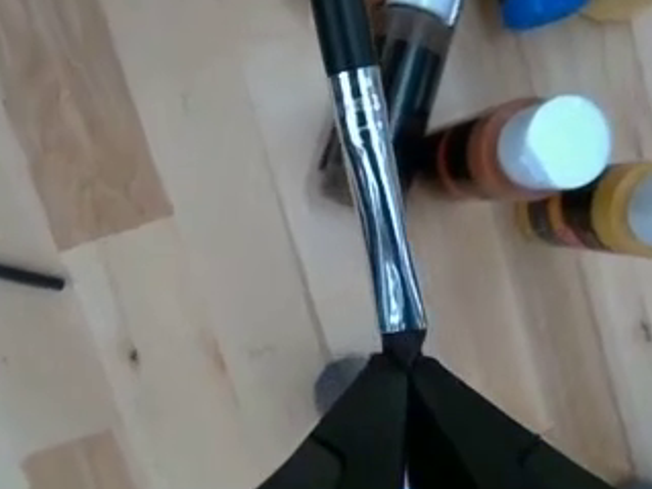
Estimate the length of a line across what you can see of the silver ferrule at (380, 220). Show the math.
Actual size ≈ 4.0 cm
Opposite edges: (352, 69), (401, 331)
Apparent size = sqrt((401 - 352)^2 + (331 - 69)^2) = 267 px
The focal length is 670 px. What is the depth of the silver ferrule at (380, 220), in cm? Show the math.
Distance from the camera = focal length * actual size / apparent size = 670 * 4.0 / 267 = 10.0 cm
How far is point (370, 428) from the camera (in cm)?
7.7
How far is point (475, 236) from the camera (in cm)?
29.3
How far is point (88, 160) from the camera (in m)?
0.26
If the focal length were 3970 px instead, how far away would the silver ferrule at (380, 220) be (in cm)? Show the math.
Distance from the camera = focal length * actual size / apparent size = 3970 * 4.0 / 267 = 59.5 cm
